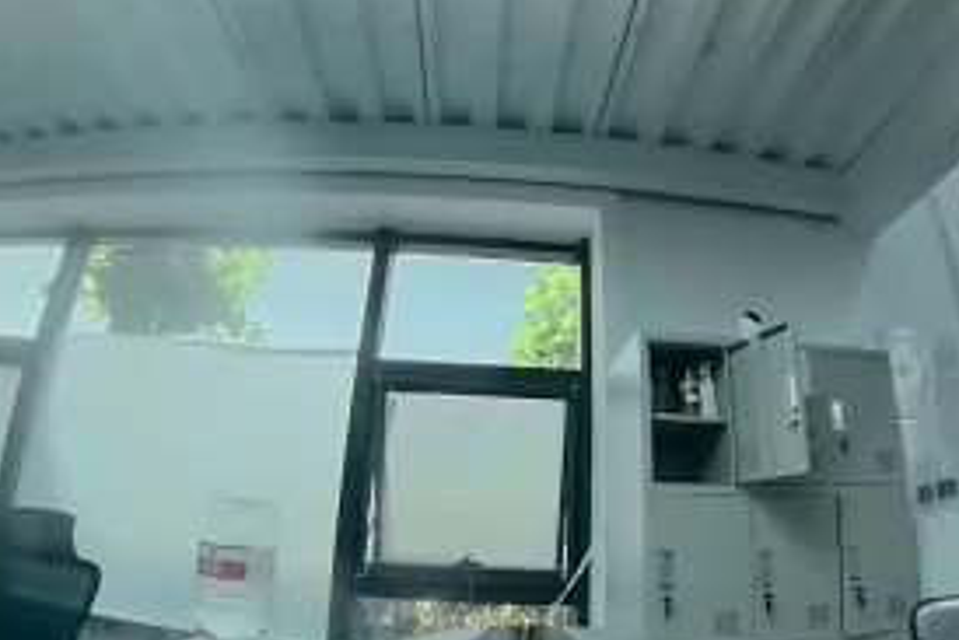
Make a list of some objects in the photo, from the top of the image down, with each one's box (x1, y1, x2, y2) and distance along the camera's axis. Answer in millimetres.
- grey metal locker: [728, 325, 816, 483], 1519 mm
- grey metal locker: [808, 350, 906, 483], 1638 mm
- grey metal locker: [836, 486, 917, 637], 1548 mm
- large water jug: [196, 497, 280, 640], 1515 mm

